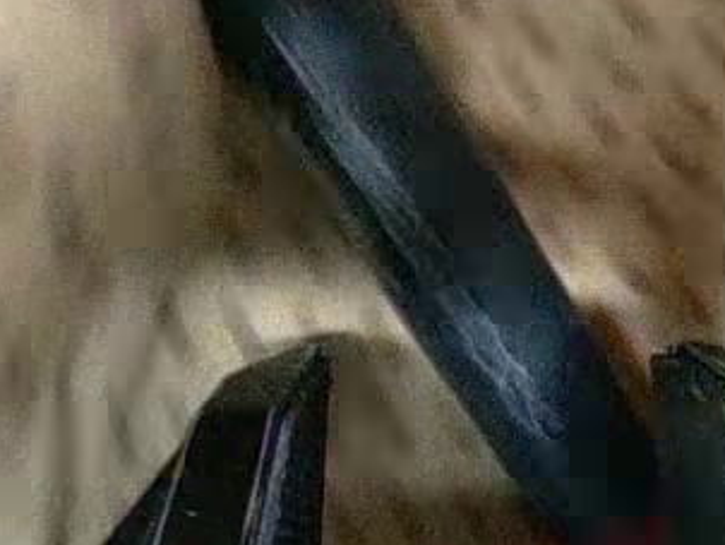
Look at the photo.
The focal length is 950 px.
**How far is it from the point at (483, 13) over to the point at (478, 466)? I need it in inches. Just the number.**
2.1

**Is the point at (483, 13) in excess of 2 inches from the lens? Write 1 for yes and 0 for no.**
1

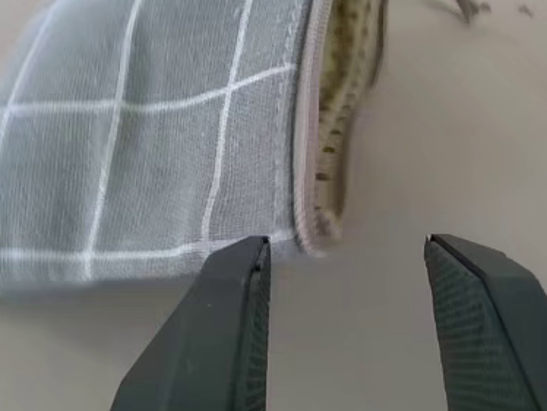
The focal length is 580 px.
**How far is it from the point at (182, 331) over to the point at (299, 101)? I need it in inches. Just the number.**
3.1

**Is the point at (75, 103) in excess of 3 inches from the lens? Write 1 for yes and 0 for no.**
1

